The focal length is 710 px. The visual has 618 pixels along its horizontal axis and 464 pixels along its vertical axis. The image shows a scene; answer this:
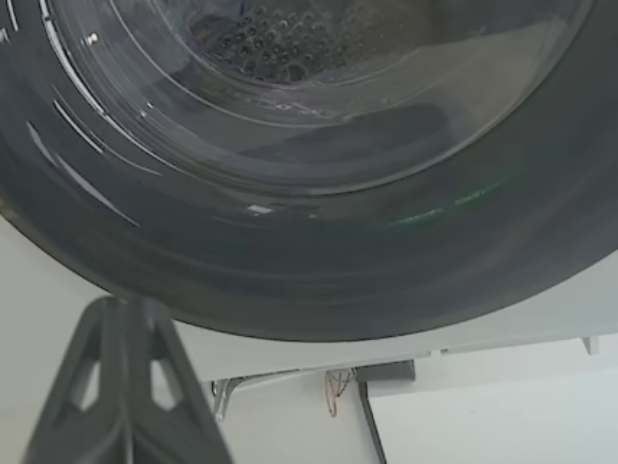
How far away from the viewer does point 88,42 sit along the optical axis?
392 millimetres

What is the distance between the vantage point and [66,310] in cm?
46.8

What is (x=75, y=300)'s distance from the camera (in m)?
0.461

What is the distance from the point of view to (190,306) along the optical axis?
1.407ft
